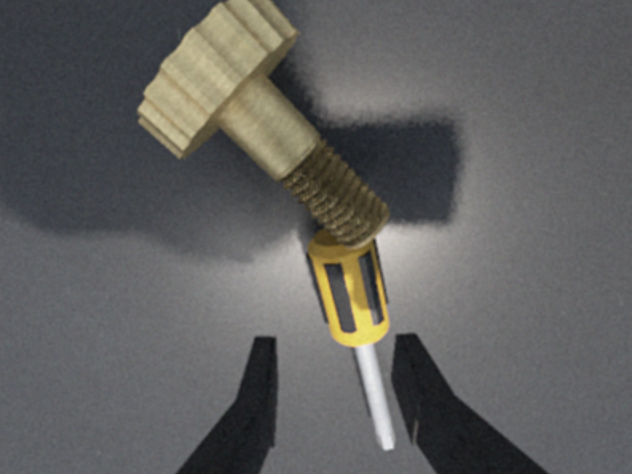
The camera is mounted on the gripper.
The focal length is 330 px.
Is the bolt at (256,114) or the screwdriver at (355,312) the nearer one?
The bolt.
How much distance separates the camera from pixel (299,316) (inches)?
6.0 in.
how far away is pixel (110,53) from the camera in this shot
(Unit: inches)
4.1 in.
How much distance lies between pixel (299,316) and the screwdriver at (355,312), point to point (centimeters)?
3.8 cm.
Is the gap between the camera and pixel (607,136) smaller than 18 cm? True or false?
True.
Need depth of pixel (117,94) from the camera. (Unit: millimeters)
109 mm.
